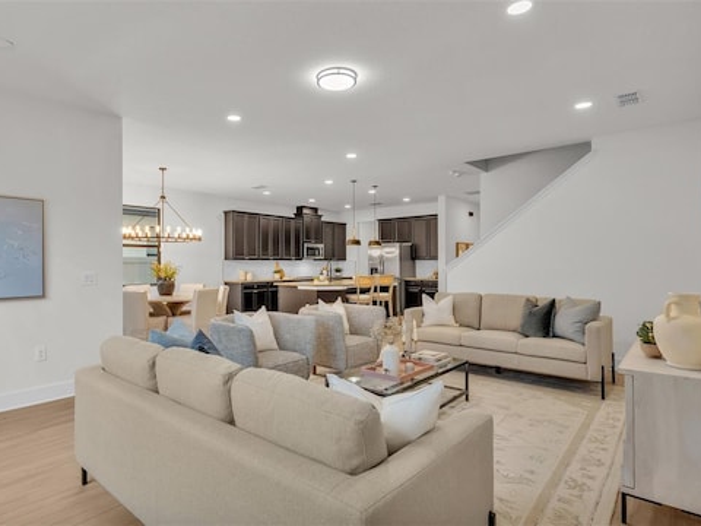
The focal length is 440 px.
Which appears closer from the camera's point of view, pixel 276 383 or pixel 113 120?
pixel 276 383

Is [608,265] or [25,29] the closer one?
[25,29]

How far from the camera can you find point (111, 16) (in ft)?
7.84

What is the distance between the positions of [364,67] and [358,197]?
6.06 m

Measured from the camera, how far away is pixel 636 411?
2.22 m

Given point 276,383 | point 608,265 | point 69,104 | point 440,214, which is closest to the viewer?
point 276,383

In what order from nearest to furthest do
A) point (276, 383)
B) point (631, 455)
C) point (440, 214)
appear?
point (276, 383) → point (631, 455) → point (440, 214)

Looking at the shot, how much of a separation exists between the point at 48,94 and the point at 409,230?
819 cm

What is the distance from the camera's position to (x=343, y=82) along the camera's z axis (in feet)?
10.7

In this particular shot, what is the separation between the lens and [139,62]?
294 centimetres

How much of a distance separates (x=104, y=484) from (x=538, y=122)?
4664 mm

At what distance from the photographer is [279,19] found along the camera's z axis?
98.4 inches

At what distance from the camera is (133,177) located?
264 inches

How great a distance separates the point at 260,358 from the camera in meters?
3.47

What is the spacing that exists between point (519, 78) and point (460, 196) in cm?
603

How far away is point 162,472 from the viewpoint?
162cm

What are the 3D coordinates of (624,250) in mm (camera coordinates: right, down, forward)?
(2935, -135, 5048)

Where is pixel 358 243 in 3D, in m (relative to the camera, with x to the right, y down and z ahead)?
(0.13, -0.40, 8.94)

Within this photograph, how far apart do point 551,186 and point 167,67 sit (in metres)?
4.41

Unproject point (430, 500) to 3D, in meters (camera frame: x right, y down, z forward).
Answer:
(0.24, 0.72, 1.36)

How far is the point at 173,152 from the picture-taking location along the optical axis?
209 inches

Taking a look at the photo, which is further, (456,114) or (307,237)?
(307,237)

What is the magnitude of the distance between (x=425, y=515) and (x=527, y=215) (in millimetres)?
4914
